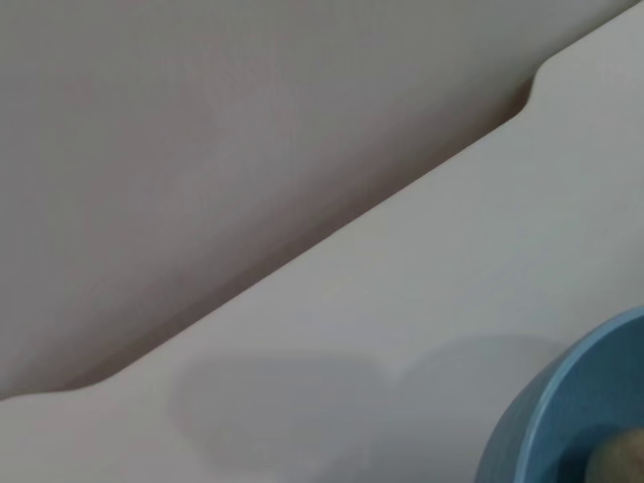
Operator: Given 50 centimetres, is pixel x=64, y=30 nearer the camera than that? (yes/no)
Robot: yes
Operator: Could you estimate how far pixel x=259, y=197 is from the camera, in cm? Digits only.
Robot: 35.0
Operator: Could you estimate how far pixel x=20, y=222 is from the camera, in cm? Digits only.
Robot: 25.9
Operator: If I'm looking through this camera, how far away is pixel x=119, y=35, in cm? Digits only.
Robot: 22.9
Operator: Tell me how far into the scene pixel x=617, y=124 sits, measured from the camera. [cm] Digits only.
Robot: 41.5
